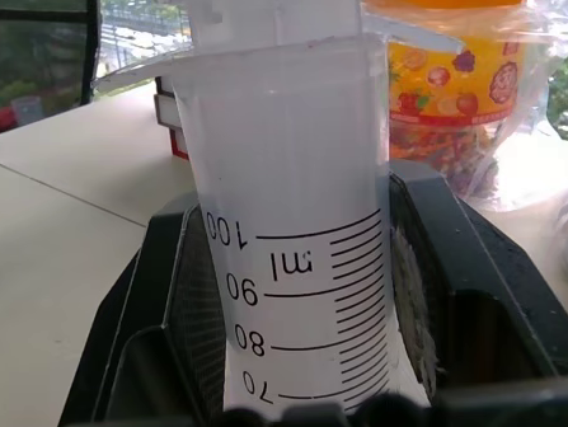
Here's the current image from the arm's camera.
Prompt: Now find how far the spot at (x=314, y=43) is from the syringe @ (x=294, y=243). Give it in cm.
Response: 3.0 centimeters

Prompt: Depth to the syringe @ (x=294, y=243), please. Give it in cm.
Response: 8.0 centimeters

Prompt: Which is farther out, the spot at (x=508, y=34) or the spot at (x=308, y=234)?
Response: the spot at (x=508, y=34)

